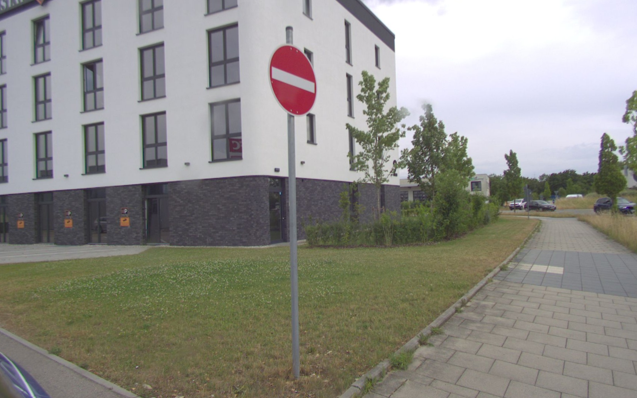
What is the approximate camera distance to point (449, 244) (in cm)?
1250

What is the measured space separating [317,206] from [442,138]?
24.2 ft

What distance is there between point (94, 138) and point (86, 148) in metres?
0.85

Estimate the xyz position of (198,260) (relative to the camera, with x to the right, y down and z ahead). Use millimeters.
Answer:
(-3737, 1854, 11549)

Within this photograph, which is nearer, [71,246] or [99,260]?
[99,260]

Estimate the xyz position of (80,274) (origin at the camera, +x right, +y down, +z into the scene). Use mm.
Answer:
(-6331, 1947, 9844)

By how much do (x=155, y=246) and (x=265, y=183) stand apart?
6.49 metres

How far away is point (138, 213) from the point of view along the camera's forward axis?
17760 mm

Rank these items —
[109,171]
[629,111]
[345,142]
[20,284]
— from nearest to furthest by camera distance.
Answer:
[20,284] < [629,111] < [109,171] < [345,142]

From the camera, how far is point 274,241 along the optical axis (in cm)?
1816

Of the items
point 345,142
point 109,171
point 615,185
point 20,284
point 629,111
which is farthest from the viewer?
point 615,185

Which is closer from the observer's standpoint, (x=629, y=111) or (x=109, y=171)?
(x=629, y=111)

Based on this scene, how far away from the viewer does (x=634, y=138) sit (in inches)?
619

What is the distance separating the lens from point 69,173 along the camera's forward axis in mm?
19683

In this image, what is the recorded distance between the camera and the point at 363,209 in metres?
23.2

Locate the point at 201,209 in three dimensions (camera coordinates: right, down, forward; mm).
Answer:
(-5131, 454, 16271)

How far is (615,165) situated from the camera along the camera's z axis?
24746 mm

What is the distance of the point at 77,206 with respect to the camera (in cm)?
1942

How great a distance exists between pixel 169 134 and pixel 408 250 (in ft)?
39.5

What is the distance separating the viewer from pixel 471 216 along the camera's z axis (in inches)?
659

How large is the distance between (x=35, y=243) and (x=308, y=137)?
16457mm

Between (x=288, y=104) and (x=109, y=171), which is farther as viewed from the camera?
(x=109, y=171)

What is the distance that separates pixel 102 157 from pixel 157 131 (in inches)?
162
